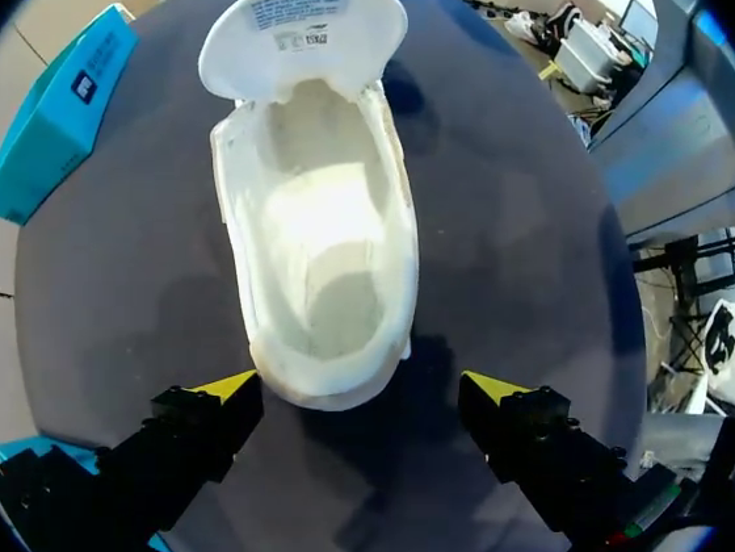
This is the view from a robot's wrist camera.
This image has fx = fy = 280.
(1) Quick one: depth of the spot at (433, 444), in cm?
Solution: Roughly 18.5 cm.
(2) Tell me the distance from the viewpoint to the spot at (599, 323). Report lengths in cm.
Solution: The camera is 20.3 cm from the spot at (599, 323).
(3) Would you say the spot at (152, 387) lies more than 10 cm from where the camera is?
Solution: Yes
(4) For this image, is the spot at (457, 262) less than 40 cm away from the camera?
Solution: Yes
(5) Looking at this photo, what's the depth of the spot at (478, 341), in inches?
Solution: Somewhere near 7.8 in.
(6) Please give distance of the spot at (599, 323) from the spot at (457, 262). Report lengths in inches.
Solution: 6.8 in or so.
